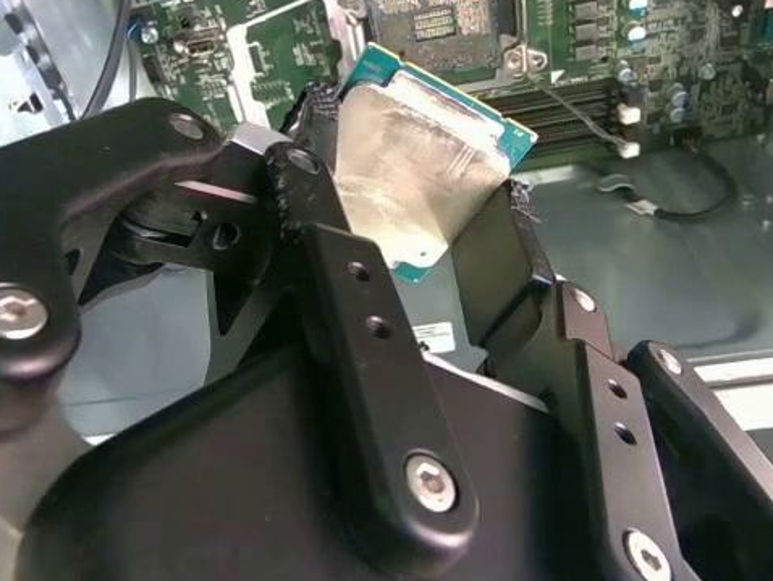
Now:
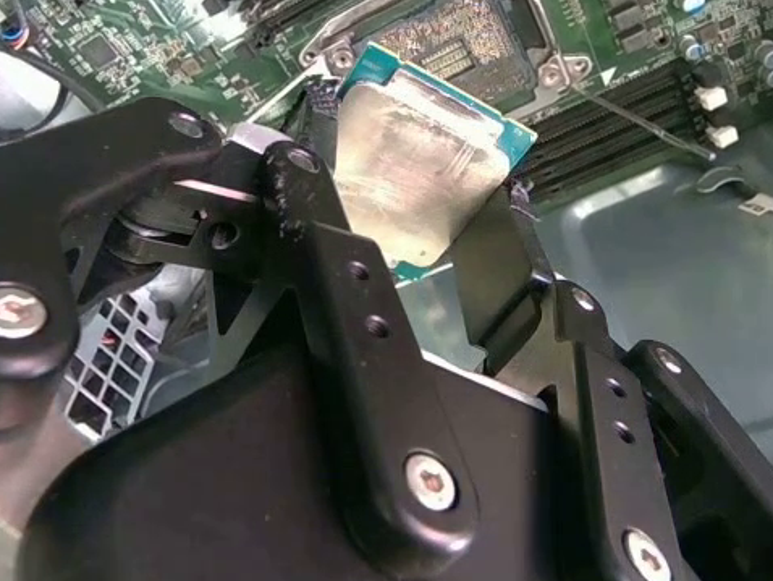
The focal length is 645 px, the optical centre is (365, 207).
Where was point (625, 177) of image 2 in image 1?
[543, 166]
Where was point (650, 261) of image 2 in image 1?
[550, 232]
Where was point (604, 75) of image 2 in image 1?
[553, 74]
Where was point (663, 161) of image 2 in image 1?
[575, 160]
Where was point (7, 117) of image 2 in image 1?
out of view
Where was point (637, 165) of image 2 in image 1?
[554, 159]
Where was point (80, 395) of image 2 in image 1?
hidden
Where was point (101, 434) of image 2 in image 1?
hidden
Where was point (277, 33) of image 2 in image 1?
out of view
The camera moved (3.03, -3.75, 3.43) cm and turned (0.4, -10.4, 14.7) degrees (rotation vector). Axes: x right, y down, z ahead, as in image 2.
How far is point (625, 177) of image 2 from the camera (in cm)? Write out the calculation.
In image 1: (543, 166)
Lens distortion: small
Without the rotation = (543, 166) rotated by (-0.4, 10.4, -14.7) degrees = (658, 105)
Parallax in y = 105 - 177 = -72 px
Pixels from centre = 105 - 207 = -102 px
Depth = (focal length * move down - pixels from centre * move ahead) / parallax = (645 * (-3.75) - (-102) * 3.43) / (-72) = (-2418.75 - (-349.86)) / (-72) = -2068.89 / (-72) = 28.7 cm
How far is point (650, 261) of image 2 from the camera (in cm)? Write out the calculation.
In image 1: (550, 232)
Lens distortion: small
Without the rotation = (550, 232) rotated by (-0.4, 10.4, -14.7) degrees = (685, 171)
Parallax in y = 171 - 261 = -90 px
Pixels from centre = 171 - 207 = -36 px
Depth = (focal length * move down - pixels from centre * move ahead) / parallax = (645 * (-3.75) - (-36) * 3.43) / (-90) = (-2418.75 - (-123.48)) / (-90) = -2295.27 / (-90) = 25.5 cm
